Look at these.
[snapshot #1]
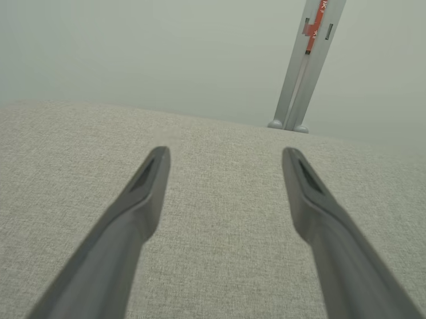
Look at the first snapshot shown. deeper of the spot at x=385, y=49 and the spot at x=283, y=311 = the spot at x=385, y=49
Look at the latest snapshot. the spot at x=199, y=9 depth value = 601 millimeters
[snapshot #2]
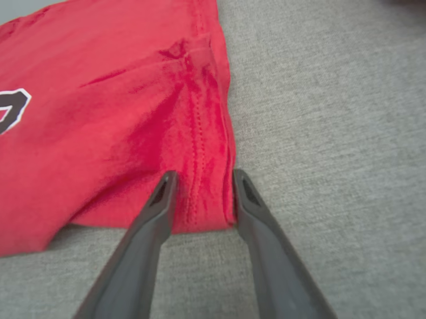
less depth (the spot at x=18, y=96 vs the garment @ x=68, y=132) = the garment @ x=68, y=132
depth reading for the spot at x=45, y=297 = 92 millimeters
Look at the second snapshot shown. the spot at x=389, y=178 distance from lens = 90 millimeters
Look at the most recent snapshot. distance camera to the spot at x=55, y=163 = 112 millimeters
